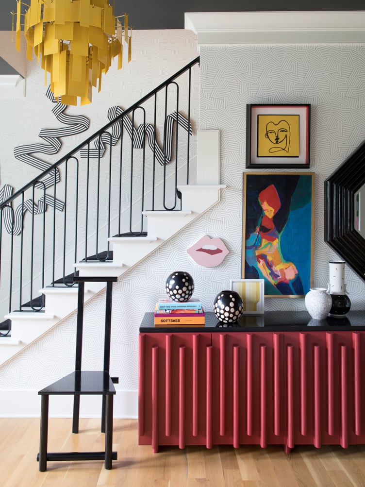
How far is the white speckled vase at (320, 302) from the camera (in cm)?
273.4
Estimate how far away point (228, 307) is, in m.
2.648
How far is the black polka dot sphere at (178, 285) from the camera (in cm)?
276.6
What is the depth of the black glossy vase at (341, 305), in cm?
280.9
